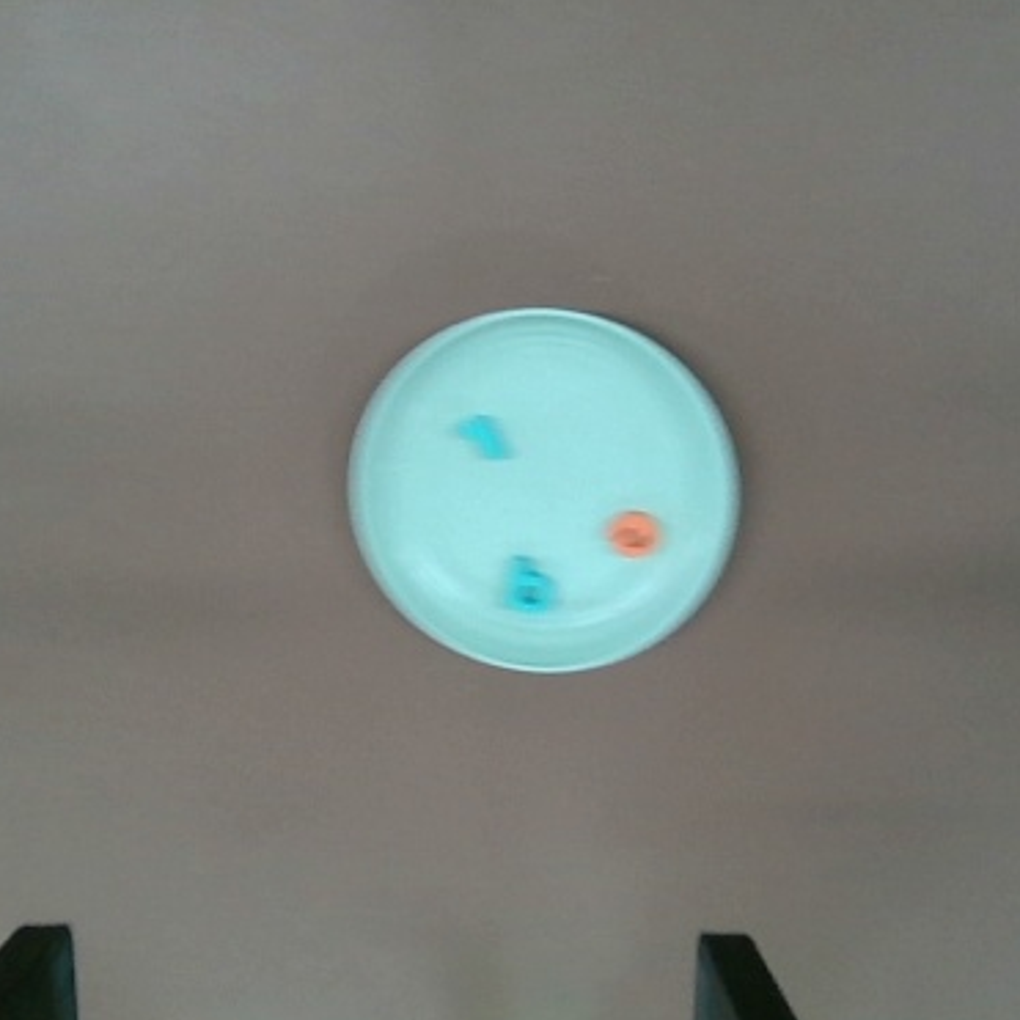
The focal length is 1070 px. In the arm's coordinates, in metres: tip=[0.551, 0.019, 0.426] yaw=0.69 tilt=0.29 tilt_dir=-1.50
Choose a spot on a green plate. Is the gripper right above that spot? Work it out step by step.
Green plate: at (542, 372)
Spot straight below the gripper: (573, 407)
Error right in the image ~ -0.016 m
Error up in the image ~ 0.018 m
Image right, in the arm's axes = (cos(yaw), sin(yaw)) = (cos(0.69), sin(0.69)) = (0.771, 0.637)
Image up, in the arm's axes = (-sin(yaw), cos(yaw)) = (-0.637, 0.771)
Move = error right * image right + error up * image up = -0.016 * (0.771, 0.637) + 0.018 * (-0.637, 0.771) = (-0.024, 0.004) m
Target = tip + move = (0.551, 0.019) + (-0.024, 0.004) = (0.527, 0.023) m
Distance to move = sqrt((-0.024)**2 + 0.004**2) = 0.024 m
Lined up (within 0.02 m)? 0.024 >= 0.02, so no
